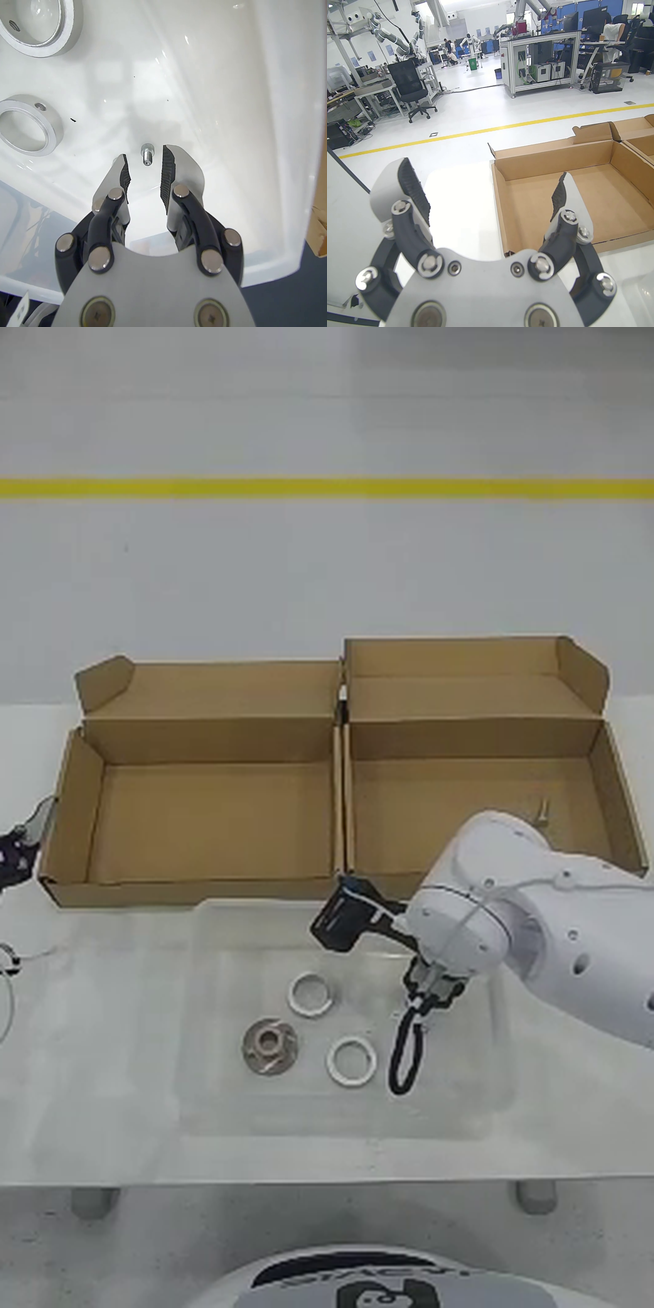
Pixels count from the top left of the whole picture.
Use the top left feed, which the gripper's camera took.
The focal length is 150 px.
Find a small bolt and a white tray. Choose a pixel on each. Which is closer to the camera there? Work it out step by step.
Small bolt: at (145, 154), depth ≈ 13.4 cm
White tray: at (230, 93), depth ≈ 11.2 cm
Comparison: 11.2 < 13.4
Closer to the camera: white tray
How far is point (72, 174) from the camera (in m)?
0.16
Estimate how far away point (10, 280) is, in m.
0.10
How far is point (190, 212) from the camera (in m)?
0.08
